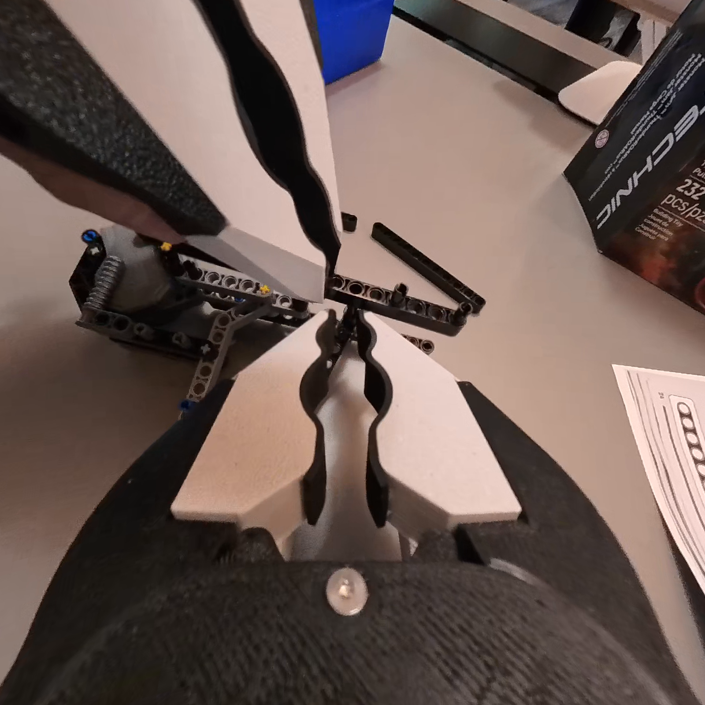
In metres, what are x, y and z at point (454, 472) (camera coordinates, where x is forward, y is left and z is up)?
(0.072, -0.020, -0.024)

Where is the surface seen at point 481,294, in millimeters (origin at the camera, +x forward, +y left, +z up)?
(221, -80, 37)

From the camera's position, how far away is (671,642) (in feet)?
0.472

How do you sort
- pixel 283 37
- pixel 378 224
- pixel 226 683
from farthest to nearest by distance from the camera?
pixel 378 224 > pixel 283 37 > pixel 226 683

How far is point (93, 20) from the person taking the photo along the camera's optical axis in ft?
0.158

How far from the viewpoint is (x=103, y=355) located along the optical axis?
17.5 cm

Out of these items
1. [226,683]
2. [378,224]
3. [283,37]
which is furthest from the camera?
[378,224]

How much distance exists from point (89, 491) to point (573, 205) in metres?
0.350

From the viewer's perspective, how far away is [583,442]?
0.180 metres

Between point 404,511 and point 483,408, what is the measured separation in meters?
0.032

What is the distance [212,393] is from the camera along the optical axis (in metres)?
0.089

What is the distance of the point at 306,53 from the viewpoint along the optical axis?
91mm

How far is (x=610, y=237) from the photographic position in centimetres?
23.9

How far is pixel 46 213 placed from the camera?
215 mm

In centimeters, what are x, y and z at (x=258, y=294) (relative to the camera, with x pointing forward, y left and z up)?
(15.6, 4.2, 2.6)

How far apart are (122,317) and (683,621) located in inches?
10.28

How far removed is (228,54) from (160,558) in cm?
10.4

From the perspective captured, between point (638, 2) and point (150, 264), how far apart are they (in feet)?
1.227

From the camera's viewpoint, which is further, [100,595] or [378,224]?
[378,224]

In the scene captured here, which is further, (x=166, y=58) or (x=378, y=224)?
(x=378, y=224)

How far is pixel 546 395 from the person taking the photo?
0.626ft

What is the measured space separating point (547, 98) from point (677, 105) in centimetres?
20.1
